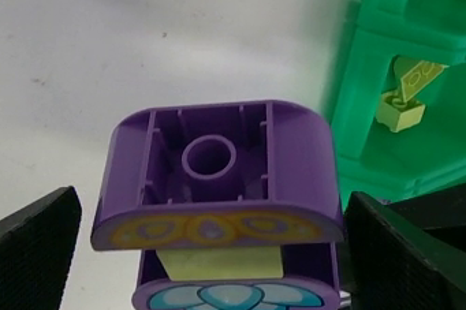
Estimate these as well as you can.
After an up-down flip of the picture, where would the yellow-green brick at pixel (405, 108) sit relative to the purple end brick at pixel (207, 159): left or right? right
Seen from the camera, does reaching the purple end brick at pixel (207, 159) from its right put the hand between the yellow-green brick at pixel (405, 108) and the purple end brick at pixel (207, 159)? yes
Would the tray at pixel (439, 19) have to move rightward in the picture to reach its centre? no
